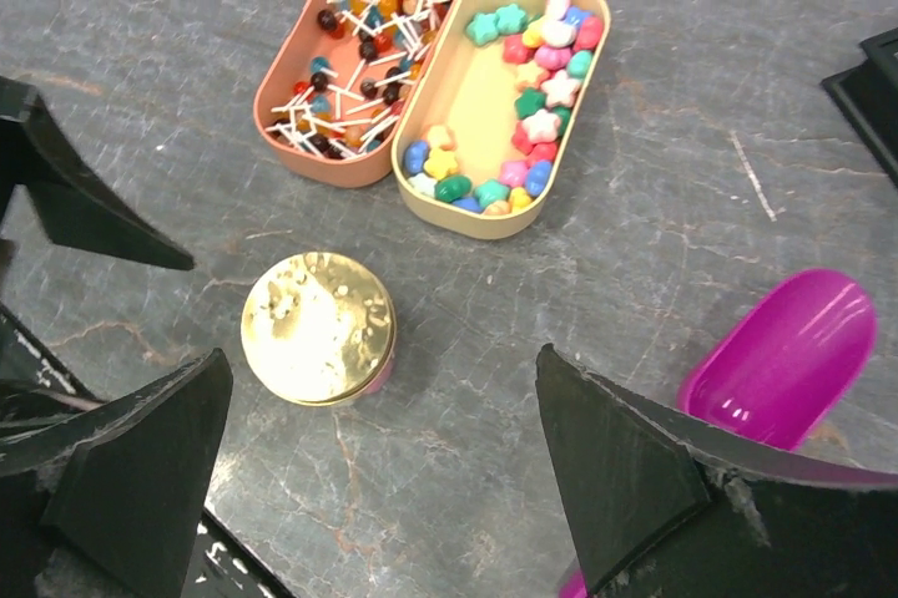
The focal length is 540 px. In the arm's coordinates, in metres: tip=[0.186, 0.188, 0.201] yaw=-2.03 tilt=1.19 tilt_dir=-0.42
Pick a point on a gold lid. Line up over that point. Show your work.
Gold lid: pixel (318, 308)
Spot straight below the gripper: (418, 421)
Offset right in the picture: about -0.049 m
Offset up in the picture: about 0.053 m
Picture right, in the arm's axes = (cos(yaw), sin(yaw)) = (cos(-2.03), sin(-2.03)) = (-0.443, -0.896)
Picture up, in the arm's axes = (-sin(yaw), cos(yaw)) = (0.896, -0.443)
Move = offset right * picture right + offset up * picture up = -0.049 * (-0.443, -0.896) + 0.053 * (0.896, -0.443) = (0.069, 0.020) m
Goal = tip + move = (0.186, 0.188) + (0.069, 0.020) = (0.255, 0.208) m
Distance to move = sqrt(0.069^2 + 0.020^2) = 0.072 m
Already lined up (within 0.02 m)? 0.072 >= 0.02, so no
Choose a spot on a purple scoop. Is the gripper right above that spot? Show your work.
Purple scoop: pixel (770, 380)
Spot straight below the gripper: (418, 421)
Offset right in the picture: about 0.193 m
Offset up in the picture: about 0.016 m
Picture right, in the arm's axes = (cos(yaw), sin(yaw)) = (cos(-2.03), sin(-2.03)) = (-0.443, -0.896)
Picture up, in the arm's axes = (-sin(yaw), cos(yaw)) = (0.896, -0.443)
Move = offset right * picture right + offset up * picture up = 0.193 * (-0.443, -0.896) + 0.016 * (0.896, -0.443) = (-0.071, -0.180) m
Goal = tip + move = (0.186, 0.188) + (-0.071, -0.180) = (0.115, 0.008) m
Distance to move = sqrt((-0.071)^2 + (-0.180)^2) = 0.193 m
Lined up (within 0.02 m)? 0.193 >= 0.02, so no
